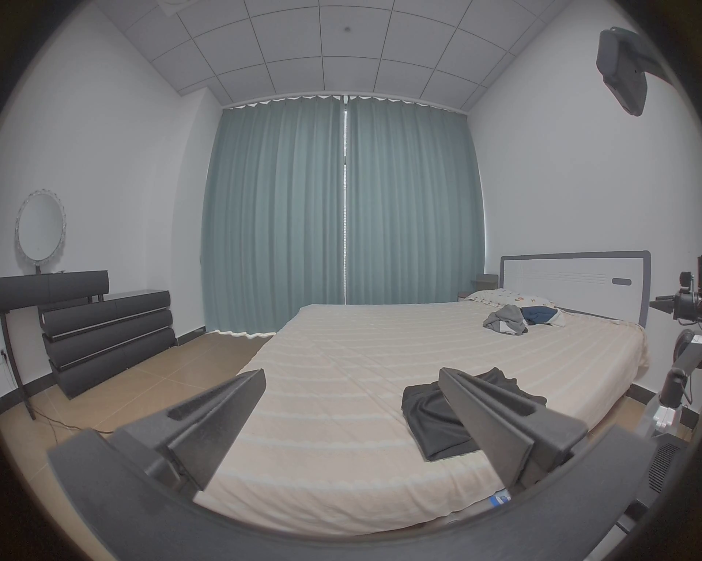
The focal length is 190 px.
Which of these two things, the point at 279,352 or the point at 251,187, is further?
the point at 251,187

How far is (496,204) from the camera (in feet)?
5.65

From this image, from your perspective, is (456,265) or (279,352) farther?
(456,265)

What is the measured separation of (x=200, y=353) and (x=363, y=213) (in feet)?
6.71

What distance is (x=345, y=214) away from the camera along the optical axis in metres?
1.87

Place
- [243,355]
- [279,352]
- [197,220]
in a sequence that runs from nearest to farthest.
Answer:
[279,352] → [243,355] → [197,220]

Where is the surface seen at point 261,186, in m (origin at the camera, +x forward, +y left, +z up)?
(1.801, 0.940, 1.013)

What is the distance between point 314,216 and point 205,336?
5.842 feet

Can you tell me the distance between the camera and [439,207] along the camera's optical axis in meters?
1.92

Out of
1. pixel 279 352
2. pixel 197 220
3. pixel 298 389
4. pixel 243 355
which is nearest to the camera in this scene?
pixel 298 389

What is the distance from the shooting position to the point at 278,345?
2.316 ft

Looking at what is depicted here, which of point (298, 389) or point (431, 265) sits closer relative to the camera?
point (298, 389)

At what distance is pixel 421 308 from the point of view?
4.727 feet

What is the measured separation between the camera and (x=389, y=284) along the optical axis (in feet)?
6.38

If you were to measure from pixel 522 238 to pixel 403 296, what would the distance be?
135.2cm

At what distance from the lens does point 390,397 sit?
1.351 feet

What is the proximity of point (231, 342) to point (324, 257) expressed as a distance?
1294 mm

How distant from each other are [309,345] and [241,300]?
4.947 ft

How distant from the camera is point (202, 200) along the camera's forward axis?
1726 millimetres

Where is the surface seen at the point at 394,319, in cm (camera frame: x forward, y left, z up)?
(114.4, -27.5, -24.0)

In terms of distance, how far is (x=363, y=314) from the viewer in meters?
1.30

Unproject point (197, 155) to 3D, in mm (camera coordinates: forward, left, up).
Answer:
(1499, 1682, 1383)

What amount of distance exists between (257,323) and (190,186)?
166.2 centimetres
